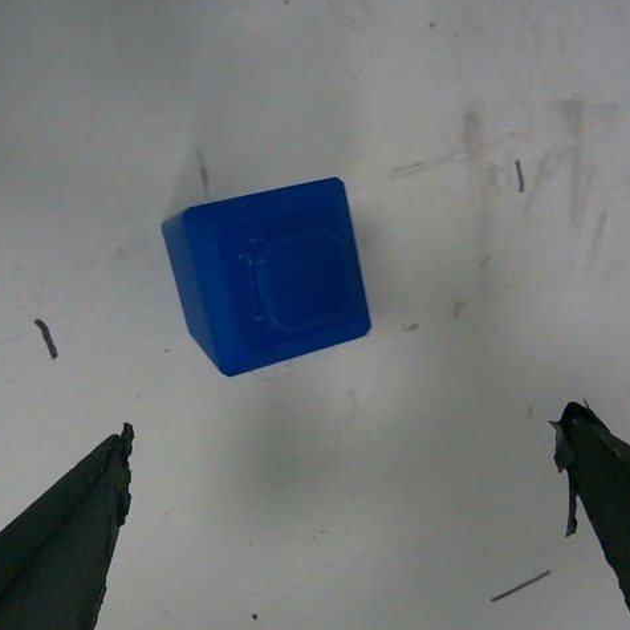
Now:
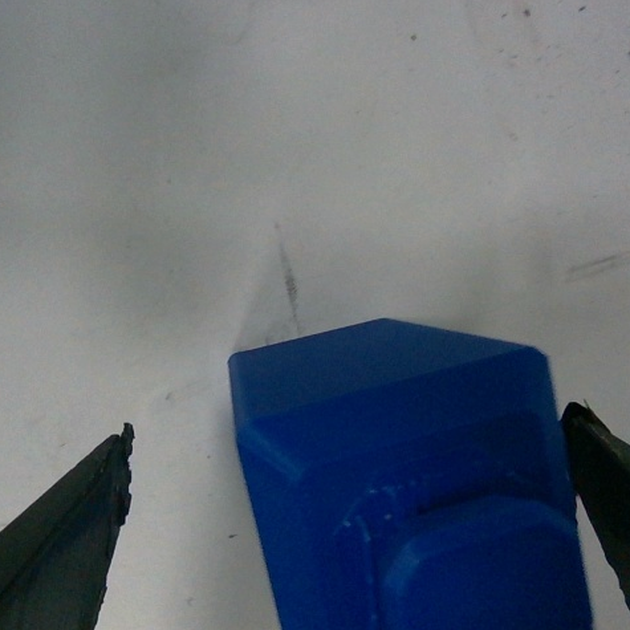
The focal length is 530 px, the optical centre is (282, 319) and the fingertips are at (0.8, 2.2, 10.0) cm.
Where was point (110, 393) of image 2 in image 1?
[77, 248]
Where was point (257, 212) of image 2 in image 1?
[180, 121]
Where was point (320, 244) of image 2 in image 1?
[224, 146]
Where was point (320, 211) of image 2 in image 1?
[223, 123]
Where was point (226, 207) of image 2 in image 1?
[157, 117]
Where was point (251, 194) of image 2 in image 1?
[175, 108]
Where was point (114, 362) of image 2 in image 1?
[79, 225]
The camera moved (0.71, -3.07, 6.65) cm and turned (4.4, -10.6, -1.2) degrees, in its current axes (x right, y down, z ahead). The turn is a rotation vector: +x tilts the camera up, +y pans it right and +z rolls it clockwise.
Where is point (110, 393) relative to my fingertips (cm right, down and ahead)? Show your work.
Same point in image 1: (77, 248)
Lens distortion: small
Corrected for the turn = (77, 248) rotated by (-4.4, 10.6, 1.2) degrees = (185, 289)
Disparity in y = 289 − 393 = -104 px
Pixels from centre = 289 − 319 = -30 px
Depth = (focal length × move down − pixels from centre × move ahead) / disparity = (530 × (-3.07) − (-30) × 6.65) / (-104) = (-1627.1 − (-199.5)) / (-104) = -1427.6 / (-104) = 13.7 cm
Right of the camera = (x − centre x) × depth / focal length = (110 − 282) × 13.7 / 530 = -4.4 cm
Down from the camera = (y − centre y) × depth / focal length = (393 − 319) × 13.7 / 530 = 1.9 cm
Offset = (right, down, depth) − fingertips = (-4.4, 1.9, 13.7) − (0.8, 2.2, 10.0) = (-5.2, -0.3, 3.7) cm
Would the fingertips close on that exact spot? no
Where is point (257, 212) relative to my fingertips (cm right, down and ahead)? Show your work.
Same point in image 1: (180, 121)
Lens distortion: small
Corrected for the turn = (180, 121) rotated by (-4.4, 10.6, 1.2) degrees = (284, 168)
Disparity in y = 168 − 212 = -44 px
Pixels from centre = 168 − 319 = -151 px
Depth = (focal length × move down − pixels from centre × move ahead) / disparity = (530 × (-3.07) − (-151) × 6.65) / (-44) = (-1627.1 − (-1004.15)) / (-44) = -622.95 / (-44) = 14.2 cm
Right of the camera = (x − centre x) × depth / focal length = (257 − 282) × 14.2 / 530 = -0.7 cm
Down from the camera = (y − centre y) × depth / focal length = (212 − 319) × 14.2 / 530 = -2.9 cm
Offset = (right, down, depth) − fingertips = (-0.7, -2.9, 14.2) − (0.8, 2.2, 10.0) = (-1.5, -5.1, 4.2) cm
Would the fingertips close on that exact spot? no
